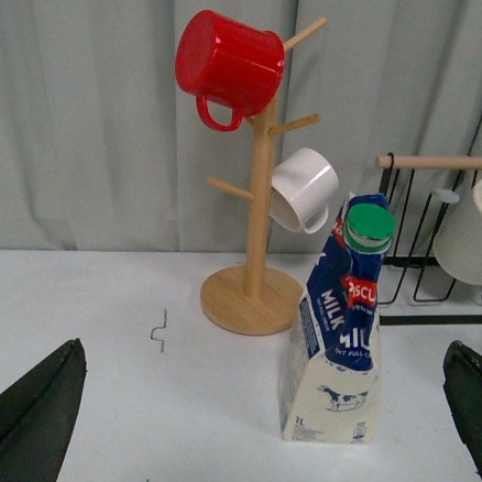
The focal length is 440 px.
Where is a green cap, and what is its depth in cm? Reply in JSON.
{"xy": [369, 228], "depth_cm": 26.6}
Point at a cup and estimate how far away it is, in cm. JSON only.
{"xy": [230, 63], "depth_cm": 33.9}
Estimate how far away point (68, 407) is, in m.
0.09
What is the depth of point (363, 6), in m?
0.42
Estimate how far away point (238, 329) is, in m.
0.47
